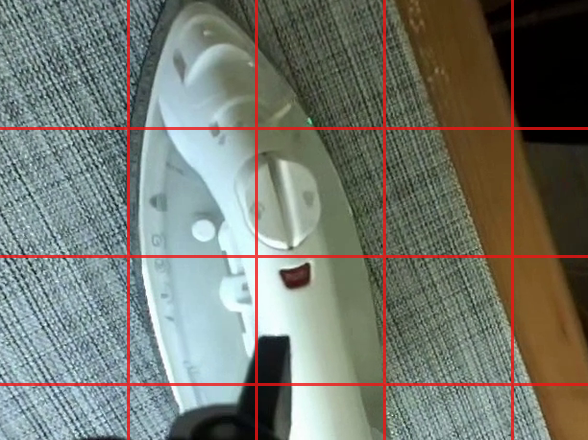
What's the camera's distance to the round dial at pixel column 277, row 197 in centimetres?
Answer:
Close to 24.6 centimetres.
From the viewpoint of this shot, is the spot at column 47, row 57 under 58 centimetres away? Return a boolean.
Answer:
True
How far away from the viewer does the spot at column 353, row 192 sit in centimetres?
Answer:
About 38.3 centimetres.
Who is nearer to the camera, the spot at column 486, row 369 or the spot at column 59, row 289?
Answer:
the spot at column 59, row 289
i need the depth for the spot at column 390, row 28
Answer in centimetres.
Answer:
37.5 centimetres.
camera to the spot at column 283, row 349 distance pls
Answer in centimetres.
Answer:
Around 14.7 centimetres.
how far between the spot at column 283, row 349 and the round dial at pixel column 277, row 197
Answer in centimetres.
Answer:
approx 10.5 centimetres
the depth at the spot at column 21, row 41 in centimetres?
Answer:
The depth is 33.9 centimetres.
